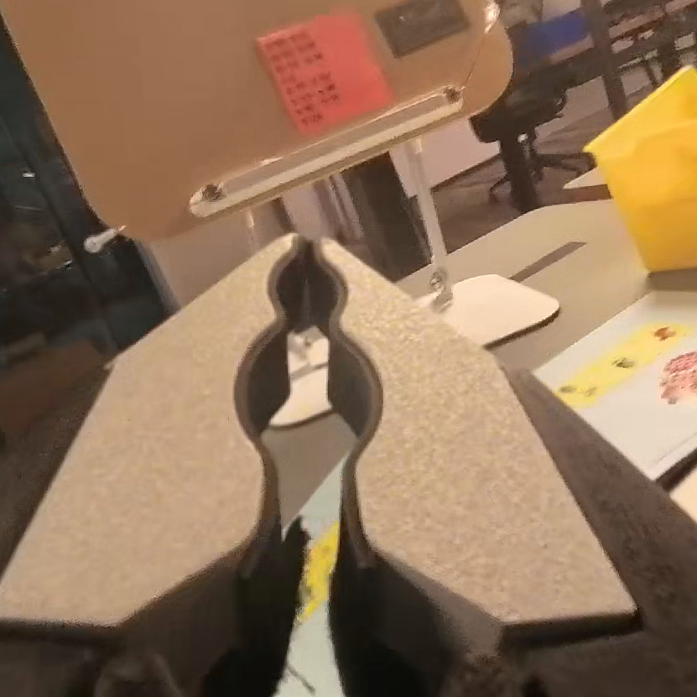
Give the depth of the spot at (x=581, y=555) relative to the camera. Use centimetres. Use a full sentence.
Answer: Seen from the camera, the spot at (x=581, y=555) lies at a depth of 7.3 cm.
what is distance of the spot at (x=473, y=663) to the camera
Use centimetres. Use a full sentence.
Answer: The distance from the camera to the spot at (x=473, y=663) is 6.7 cm.
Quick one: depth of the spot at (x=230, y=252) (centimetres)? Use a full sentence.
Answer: From the viewpoint of this photo, the spot at (x=230, y=252) is 426.3 cm away.
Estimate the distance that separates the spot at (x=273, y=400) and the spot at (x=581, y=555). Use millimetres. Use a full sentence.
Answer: The segment joining the spot at (x=273, y=400) and the spot at (x=581, y=555) has a length of 49 mm.
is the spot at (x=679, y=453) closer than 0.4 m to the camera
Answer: Yep.
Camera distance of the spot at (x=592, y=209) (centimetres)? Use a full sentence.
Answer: The z-distance from the camera to the spot at (x=592, y=209) is 70.7 cm.
